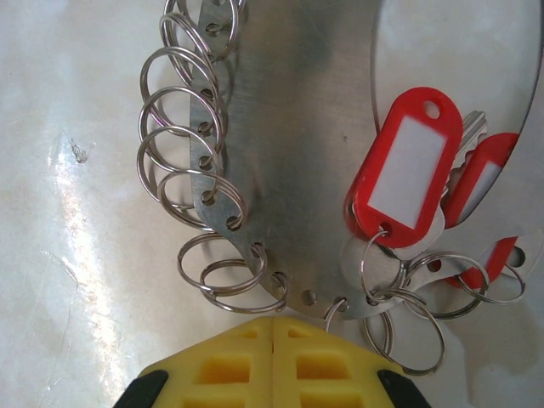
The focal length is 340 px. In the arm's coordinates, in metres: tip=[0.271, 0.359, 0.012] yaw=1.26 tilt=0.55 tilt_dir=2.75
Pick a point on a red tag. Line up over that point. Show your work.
Red tag: pixel (403, 174)
Going straight down, the gripper lands at: (274, 332)
Offset right in the image ≈ 0.033 m
Offset up in the image ≈ 0.043 m
Image right, in the arm's axes = (cos(yaw), sin(yaw)) = (cos(1.26), sin(1.26)) = (0.306, 0.952)
Image up, in the arm's axes = (-sin(yaw), cos(yaw)) = (-0.952, 0.306)
Move = offset right × image right + offset up × image up = 0.033 × (0.306, 0.952) + 0.043 × (-0.952, 0.306) = (-0.031, 0.045) m
Target = tip + move = (0.271, 0.359) + (-0.031, 0.045) = (0.240, 0.404) m
Distance to move = √((-0.031)² + 0.045²) = 0.055 m
Already lined up (within 0.02 m)? 0.055 ≥ 0.02, so no
